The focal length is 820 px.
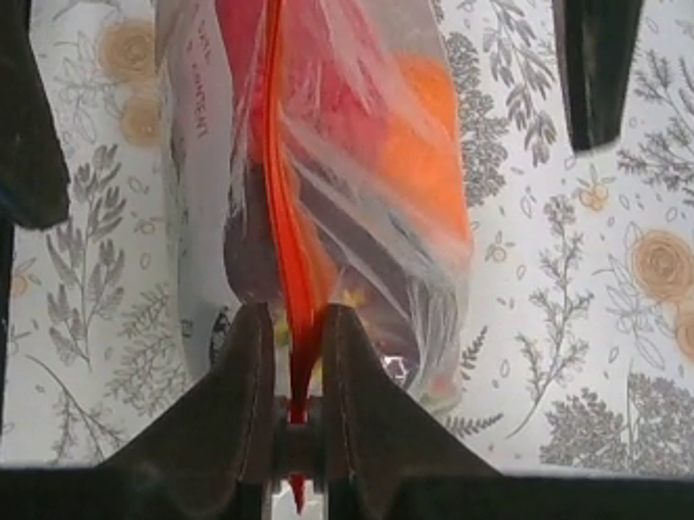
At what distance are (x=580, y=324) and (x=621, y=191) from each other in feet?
0.27

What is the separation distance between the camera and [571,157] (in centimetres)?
45.3

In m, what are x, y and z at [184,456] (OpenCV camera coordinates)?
(-0.016, 0.019, 0.081)

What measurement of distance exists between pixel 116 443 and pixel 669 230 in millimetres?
308

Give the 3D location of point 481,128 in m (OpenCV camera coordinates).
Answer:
(0.073, -0.072, 0.448)

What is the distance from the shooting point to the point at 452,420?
0.40 m

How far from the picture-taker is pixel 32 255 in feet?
1.26

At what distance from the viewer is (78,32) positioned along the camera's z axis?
41.9cm

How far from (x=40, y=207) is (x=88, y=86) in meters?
0.30

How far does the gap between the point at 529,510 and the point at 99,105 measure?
40.9cm

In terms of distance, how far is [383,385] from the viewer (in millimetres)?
104

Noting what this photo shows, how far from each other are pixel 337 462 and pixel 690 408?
1.282 feet

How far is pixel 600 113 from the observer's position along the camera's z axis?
108mm

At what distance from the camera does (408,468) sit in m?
0.08

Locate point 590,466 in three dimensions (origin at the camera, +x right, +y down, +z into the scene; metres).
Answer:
(0.118, 0.100, 0.408)

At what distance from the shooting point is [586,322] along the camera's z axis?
0.43 m

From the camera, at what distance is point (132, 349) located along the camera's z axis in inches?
14.99

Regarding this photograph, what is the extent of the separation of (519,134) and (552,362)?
0.408 feet
